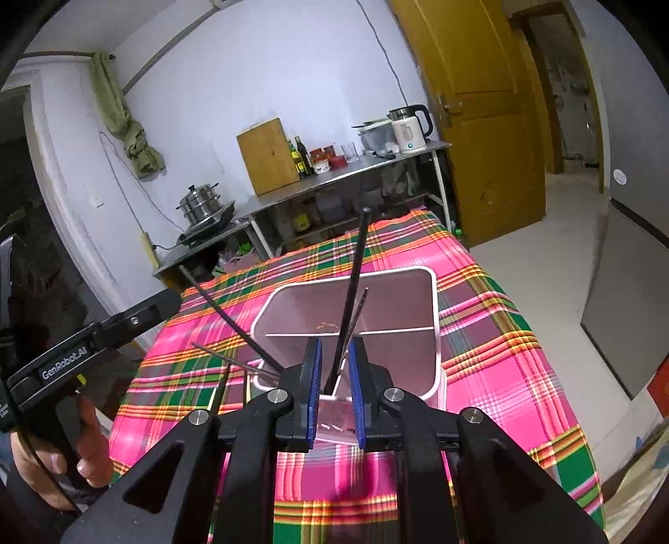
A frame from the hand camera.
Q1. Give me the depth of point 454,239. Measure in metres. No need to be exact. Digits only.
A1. 0.4

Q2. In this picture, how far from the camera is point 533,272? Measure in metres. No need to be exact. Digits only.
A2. 1.1

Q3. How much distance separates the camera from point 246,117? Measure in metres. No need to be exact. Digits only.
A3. 1.3

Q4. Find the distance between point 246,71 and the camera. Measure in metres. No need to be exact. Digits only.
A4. 1.2

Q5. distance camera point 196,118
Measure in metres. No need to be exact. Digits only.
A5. 1.3

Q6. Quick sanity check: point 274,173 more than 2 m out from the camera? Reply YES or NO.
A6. NO

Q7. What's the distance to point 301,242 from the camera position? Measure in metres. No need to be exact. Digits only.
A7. 1.7

